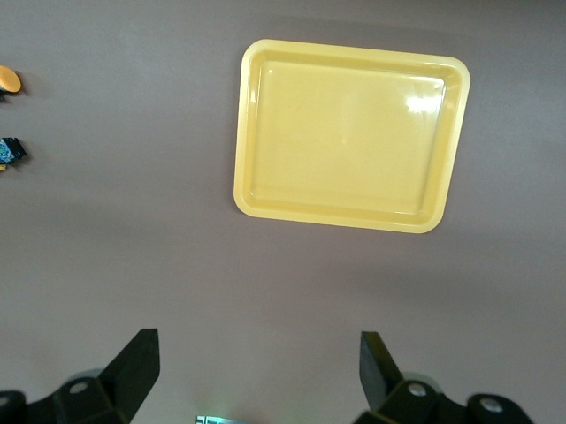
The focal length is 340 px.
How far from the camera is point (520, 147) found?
535 mm

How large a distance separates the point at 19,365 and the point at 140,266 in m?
0.340

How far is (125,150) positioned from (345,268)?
42.0 centimetres

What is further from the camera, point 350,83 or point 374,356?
point 350,83

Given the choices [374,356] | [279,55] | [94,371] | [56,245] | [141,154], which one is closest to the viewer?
[374,356]

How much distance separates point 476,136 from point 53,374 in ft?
2.914

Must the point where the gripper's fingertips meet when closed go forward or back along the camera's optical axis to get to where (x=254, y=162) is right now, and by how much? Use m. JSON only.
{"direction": "forward", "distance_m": 0.394}

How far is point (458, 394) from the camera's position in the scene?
64.2 centimetres

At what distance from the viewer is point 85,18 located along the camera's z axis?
1.700ft

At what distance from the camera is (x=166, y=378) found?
663 mm

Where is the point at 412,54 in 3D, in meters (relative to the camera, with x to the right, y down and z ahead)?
(0.184, -0.230, 0.490)

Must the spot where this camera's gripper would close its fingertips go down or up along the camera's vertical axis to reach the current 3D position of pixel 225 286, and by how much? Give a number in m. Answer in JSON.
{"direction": "down", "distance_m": 0.071}

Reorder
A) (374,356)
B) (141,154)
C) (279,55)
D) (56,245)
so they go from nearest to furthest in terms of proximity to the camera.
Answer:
(374,356) → (279,55) → (141,154) → (56,245)

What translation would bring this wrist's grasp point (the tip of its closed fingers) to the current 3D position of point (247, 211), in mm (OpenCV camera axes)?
(-50, -63, 388)

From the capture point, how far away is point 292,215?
0.554m

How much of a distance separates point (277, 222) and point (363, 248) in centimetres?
15.4

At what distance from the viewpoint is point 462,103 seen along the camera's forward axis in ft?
1.645

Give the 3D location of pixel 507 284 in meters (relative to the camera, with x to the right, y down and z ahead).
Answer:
(0.385, 0.124, 0.588)

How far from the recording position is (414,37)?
506mm

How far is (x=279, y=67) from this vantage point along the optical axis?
0.523 m

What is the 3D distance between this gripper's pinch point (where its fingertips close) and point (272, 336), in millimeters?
497

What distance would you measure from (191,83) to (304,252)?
1.082ft

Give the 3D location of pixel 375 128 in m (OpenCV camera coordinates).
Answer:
(0.142, -0.134, 0.539)

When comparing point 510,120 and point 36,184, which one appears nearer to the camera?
point 510,120

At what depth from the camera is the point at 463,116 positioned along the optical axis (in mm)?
528

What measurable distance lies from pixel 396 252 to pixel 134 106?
0.494 meters
